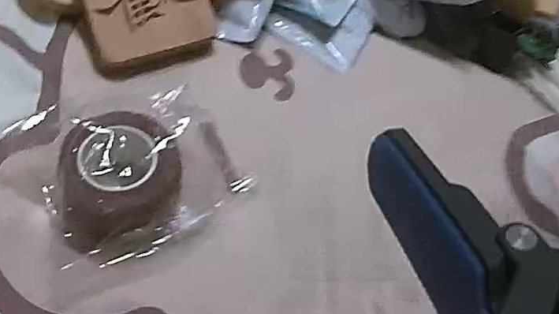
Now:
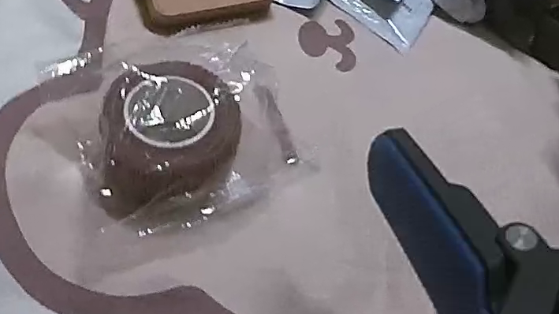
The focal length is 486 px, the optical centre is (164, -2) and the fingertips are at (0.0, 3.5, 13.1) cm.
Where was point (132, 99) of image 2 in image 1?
[84, 151]
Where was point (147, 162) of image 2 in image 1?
[99, 206]
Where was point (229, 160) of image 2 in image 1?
[174, 196]
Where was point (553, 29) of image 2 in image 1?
[494, 35]
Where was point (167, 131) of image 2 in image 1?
[116, 177]
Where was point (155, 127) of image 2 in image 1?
[105, 174]
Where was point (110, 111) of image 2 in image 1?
[65, 164]
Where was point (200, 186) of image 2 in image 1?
[149, 221]
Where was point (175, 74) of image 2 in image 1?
[121, 123]
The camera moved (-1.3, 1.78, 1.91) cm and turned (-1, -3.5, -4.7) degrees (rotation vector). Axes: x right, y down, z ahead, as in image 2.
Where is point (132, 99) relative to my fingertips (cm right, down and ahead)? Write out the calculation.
Match in image 1: (84, 151)
Lens distortion: too large to triangulate
Depth by eye ~ 15.4 cm
Right of the camera = (x - centre x) * depth / focal length = (132 - 164) * 15.4 / 486 = -1.0 cm
Down from the camera = (y - centre y) * depth / focal length = (99 - (-2)) * 15.4 / 486 = 3.2 cm
Offset = (right, down, depth) - fingertips = (-1.0, 3.2, 15.4) - (0.0, 3.5, 13.1) = (-1.0, -0.3, 2.3) cm
If I closed now, would that point be between the fingertips? no
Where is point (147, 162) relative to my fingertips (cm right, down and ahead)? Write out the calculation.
Match in image 1: (99, 206)
Lens distortion: too large to triangulate
Depth by eye ~ 13.7 cm
Right of the camera ~ -0.5 cm
Down from the camera ~ 4.8 cm
Offset = (right, down, depth) - fingertips = (-0.5, 4.8, 13.7) - (0.0, 3.5, 13.1) = (-0.5, 1.3, 0.6) cm
If I closed now, would that point be between the fingertips? maybe
